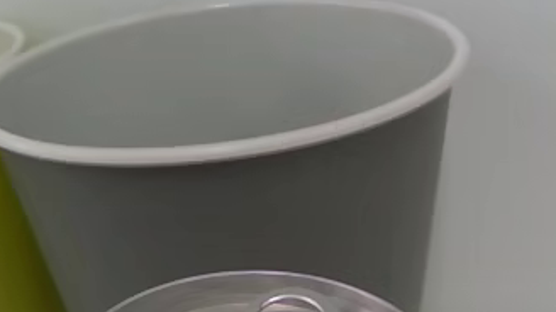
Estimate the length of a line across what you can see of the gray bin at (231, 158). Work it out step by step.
Real size ≈ 16.7 cm
Edges: (9, 174), (441, 156)
Size in the image = sqrt((441 - 9)^2 + (174 - 156)^2) = 432 px
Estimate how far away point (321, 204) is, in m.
0.226
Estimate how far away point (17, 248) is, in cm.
36.6
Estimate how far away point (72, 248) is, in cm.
25.4
